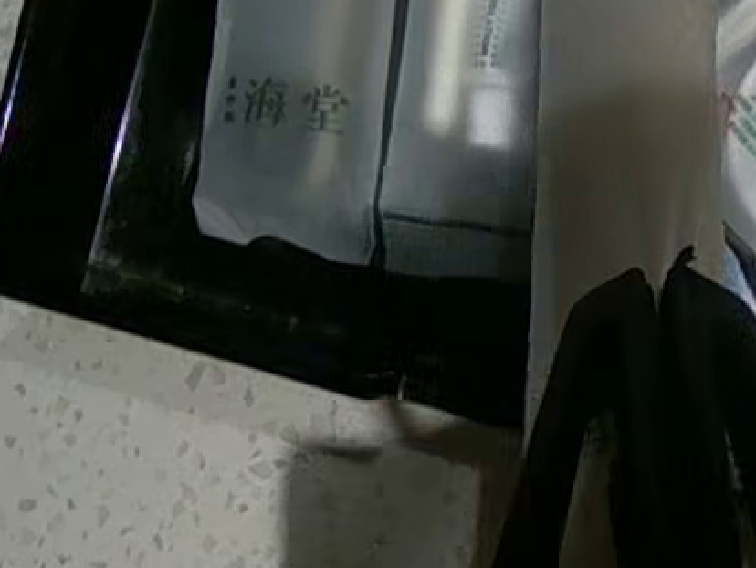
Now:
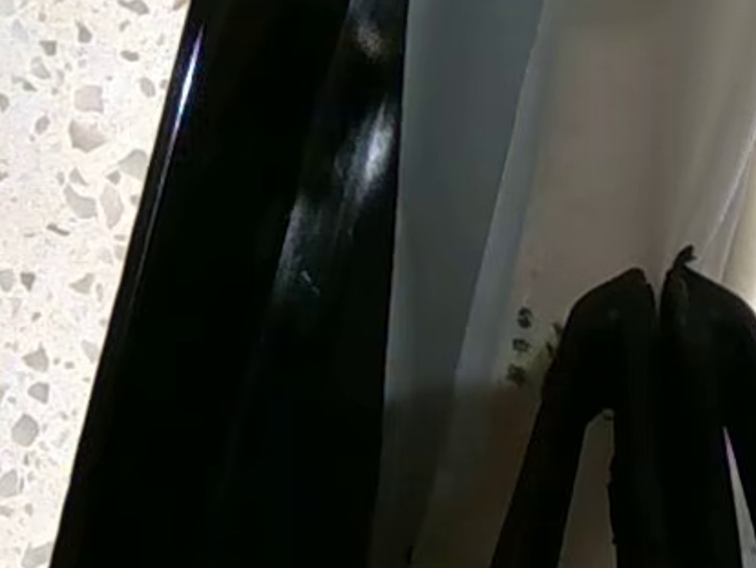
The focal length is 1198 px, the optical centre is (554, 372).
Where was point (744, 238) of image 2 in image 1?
out of view
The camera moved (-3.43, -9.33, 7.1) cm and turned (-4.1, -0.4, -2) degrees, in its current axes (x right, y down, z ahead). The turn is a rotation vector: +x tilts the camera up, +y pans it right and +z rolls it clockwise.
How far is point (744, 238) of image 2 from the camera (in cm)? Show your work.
In image 1: out of view, so can't triangulate
Depth ~ 14.2 cm
